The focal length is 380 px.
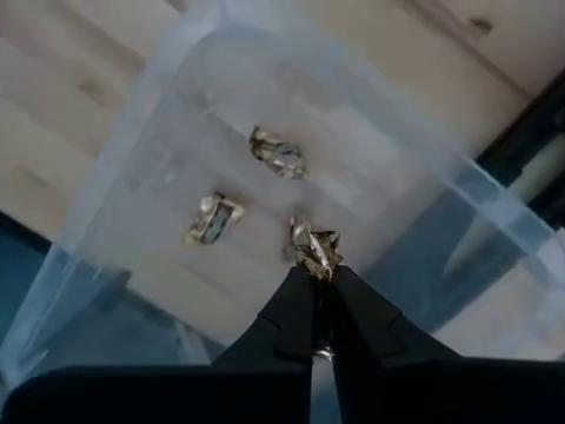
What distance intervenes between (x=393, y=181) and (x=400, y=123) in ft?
0.15

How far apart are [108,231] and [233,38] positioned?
201 millimetres

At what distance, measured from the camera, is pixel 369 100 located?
0.27 metres

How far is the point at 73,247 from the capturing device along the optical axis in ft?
1.16

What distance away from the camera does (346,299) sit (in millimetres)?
81

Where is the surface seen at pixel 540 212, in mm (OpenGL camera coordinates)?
(183, -1, -272)

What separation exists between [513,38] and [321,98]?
126 millimetres

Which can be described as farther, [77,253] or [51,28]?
[77,253]

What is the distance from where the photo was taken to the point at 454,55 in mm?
251

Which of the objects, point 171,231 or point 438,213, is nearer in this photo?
point 438,213

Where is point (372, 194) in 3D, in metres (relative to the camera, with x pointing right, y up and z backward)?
(0.069, 0.013, -0.298)

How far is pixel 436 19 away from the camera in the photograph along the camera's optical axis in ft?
0.80

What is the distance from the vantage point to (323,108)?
27.5cm

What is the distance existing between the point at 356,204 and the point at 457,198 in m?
0.07

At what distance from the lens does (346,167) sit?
29.2cm

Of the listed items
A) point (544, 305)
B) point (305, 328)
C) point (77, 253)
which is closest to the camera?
point (305, 328)

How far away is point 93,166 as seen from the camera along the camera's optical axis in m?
0.32

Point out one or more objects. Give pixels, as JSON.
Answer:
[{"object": "gold foil candy", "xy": [316, 250]}]
